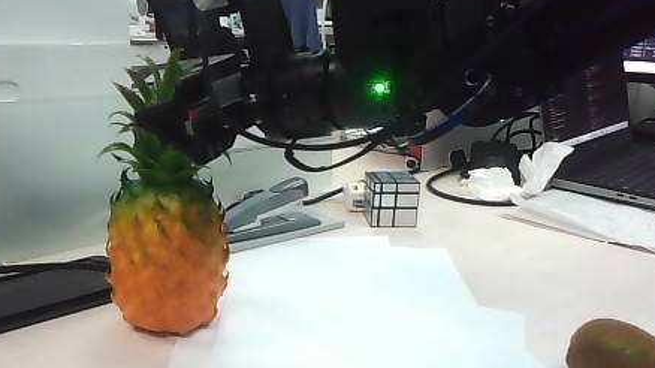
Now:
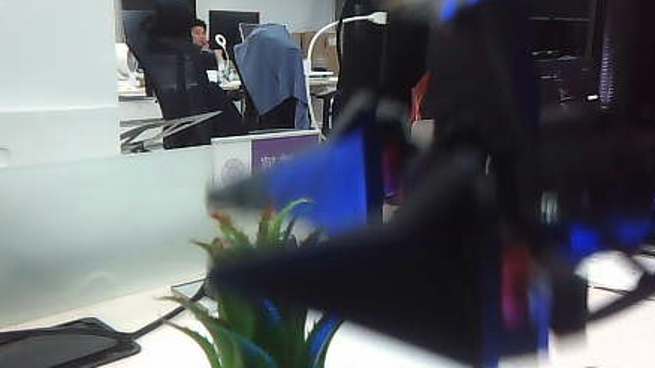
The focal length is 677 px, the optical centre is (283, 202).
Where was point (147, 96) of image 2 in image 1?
[157, 41]
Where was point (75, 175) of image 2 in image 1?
[86, 112]
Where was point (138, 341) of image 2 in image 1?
hidden
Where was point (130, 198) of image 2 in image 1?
hidden
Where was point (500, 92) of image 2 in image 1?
moved
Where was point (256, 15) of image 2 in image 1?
out of view
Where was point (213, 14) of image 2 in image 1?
out of view
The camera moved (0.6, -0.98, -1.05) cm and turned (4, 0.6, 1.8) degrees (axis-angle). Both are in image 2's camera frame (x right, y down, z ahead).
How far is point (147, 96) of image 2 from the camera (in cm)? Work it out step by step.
Same point in image 1: (157, 41)
Lens distortion: small
Corrected for the turn = (157, 41) rotated by (-4, -0.6, -1.8) degrees = (147, 94)
Shift in y = 94 - 96 = -2 px, too small to triangulate
Depth ≈ 262.4 cm
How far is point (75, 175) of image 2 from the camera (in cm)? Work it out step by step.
Same point in image 1: (86, 112)
Lens distortion: small
Corrected for the turn = (86, 112) rotated by (-4, -0.6, -1.8) degrees = (78, 166)
Shift in y = 166 - 175 = -9 px, too small to triangulate
Depth ≈ 73.7 cm
